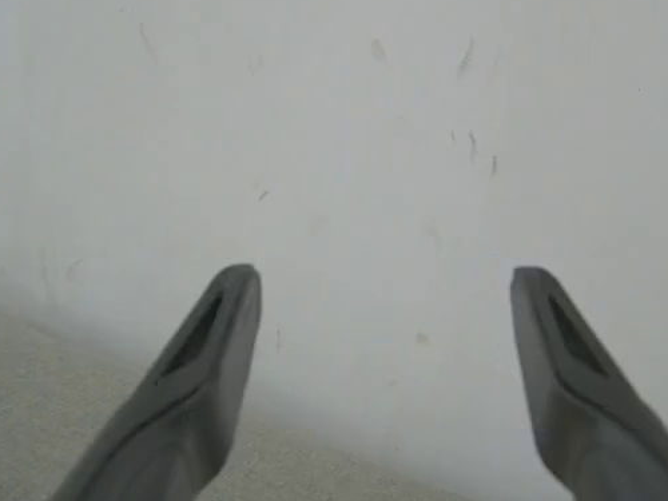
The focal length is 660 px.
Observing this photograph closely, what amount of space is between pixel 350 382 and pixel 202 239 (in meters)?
0.177

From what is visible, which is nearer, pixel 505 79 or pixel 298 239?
pixel 505 79

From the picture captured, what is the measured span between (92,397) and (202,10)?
0.964 feet

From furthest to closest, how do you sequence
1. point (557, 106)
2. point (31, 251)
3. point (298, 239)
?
1. point (31, 251)
2. point (298, 239)
3. point (557, 106)

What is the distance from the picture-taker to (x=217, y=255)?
0.580m

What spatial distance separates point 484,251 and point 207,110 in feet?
0.810

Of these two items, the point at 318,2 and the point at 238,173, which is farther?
the point at 238,173

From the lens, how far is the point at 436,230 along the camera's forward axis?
486 mm

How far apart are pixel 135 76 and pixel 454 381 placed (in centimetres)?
36.1

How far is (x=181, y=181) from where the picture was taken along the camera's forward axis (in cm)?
57.0

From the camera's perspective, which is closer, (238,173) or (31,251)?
(238,173)

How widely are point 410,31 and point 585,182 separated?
15.7 cm

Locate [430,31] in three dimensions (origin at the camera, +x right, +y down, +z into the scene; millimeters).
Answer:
(65, -149, 435)

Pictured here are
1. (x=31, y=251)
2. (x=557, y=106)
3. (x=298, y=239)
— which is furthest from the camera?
(x=31, y=251)

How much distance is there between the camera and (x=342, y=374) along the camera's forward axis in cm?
56.9

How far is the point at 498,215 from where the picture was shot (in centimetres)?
46.1

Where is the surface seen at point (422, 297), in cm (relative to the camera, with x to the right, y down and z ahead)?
(6.9, 3.6, 51.1)

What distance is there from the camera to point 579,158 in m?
0.424

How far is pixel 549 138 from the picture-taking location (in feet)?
1.399

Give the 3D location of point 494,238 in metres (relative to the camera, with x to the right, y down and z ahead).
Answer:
(0.116, -0.008, 0.468)

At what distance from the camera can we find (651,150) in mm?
403

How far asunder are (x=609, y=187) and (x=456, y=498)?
22.7 centimetres

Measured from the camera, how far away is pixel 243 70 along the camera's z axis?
1.662 ft
